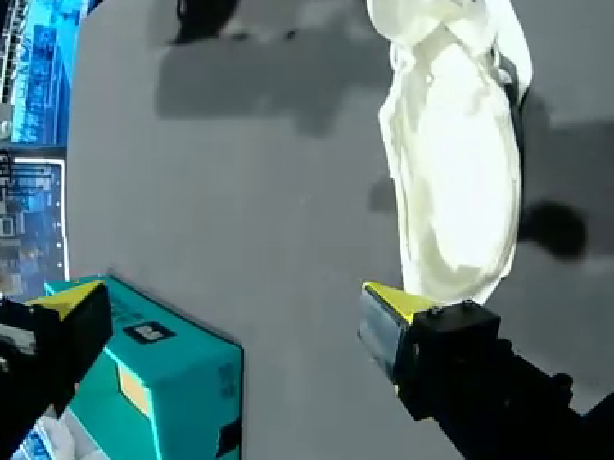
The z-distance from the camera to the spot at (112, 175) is 56.9 cm.
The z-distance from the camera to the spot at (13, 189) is 327.1 cm.
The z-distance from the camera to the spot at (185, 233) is 45.8 cm.
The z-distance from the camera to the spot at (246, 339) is 41.6 cm.
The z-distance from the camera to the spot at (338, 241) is 33.3 cm.
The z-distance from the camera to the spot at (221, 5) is 37.3 cm.
